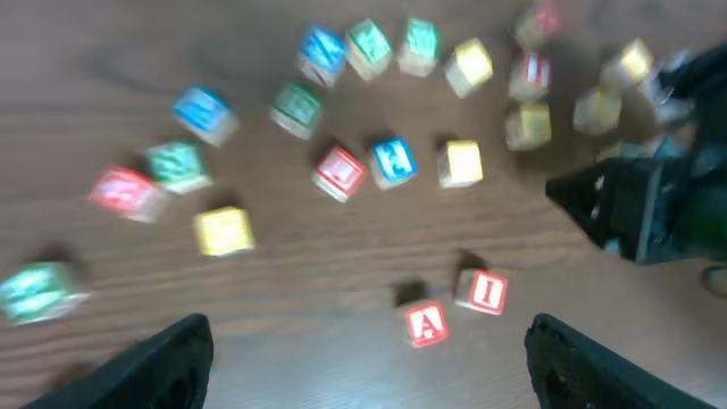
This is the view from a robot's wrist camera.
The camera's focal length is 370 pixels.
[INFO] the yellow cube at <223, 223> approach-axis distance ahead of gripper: 173 millimetres
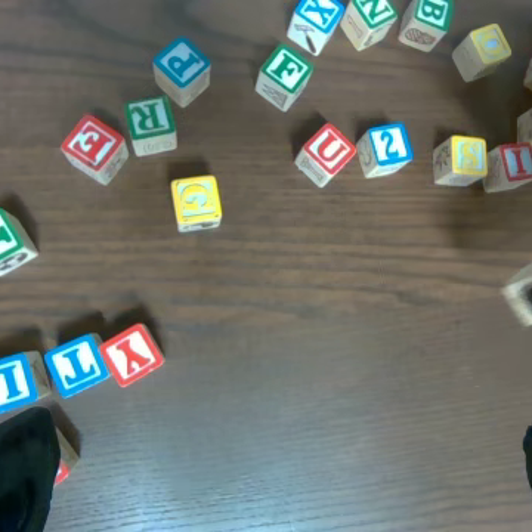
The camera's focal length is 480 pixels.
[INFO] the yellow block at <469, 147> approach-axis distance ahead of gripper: 302 millimetres
